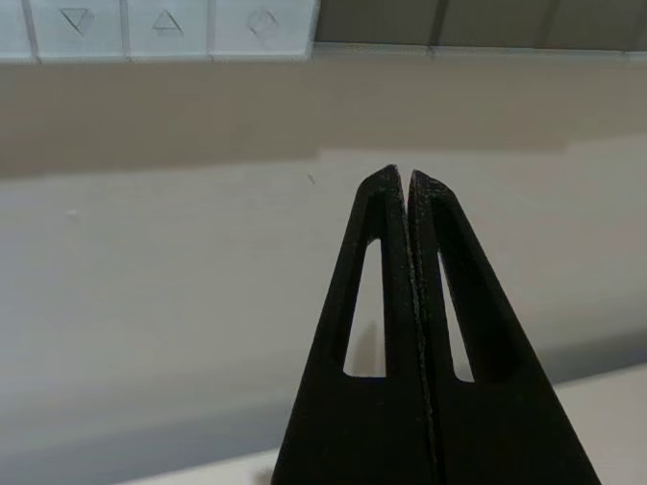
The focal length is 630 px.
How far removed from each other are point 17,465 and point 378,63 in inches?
8.34

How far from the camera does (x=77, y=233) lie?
6.95 inches

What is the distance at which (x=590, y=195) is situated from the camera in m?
0.233

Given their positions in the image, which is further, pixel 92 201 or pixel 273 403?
pixel 273 403

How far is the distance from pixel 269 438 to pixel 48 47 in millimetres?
224

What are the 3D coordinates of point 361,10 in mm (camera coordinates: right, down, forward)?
(8, -50, 132)

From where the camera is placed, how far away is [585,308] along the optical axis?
0.299 meters

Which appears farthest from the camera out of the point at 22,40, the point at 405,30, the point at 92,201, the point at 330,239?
the point at 330,239

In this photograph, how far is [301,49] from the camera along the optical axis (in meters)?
0.135

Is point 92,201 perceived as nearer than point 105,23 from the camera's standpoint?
No

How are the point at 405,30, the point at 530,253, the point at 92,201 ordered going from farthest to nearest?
the point at 530,253 → the point at 92,201 → the point at 405,30

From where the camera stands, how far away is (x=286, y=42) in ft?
0.435

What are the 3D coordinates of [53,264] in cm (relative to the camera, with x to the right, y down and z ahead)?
(-7.7, 0.6, 18.3)

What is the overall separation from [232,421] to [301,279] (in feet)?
0.305

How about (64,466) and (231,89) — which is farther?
(64,466)

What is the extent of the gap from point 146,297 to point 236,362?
2.18 inches

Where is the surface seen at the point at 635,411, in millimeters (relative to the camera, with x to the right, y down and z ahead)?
(147, 79, 289)

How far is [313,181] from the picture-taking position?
0.611 feet

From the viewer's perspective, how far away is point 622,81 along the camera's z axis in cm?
19.2

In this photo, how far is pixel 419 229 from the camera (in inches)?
4.45

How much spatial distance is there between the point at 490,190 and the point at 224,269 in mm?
94

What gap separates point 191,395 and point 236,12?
0.563 ft

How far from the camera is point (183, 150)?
16.5 cm
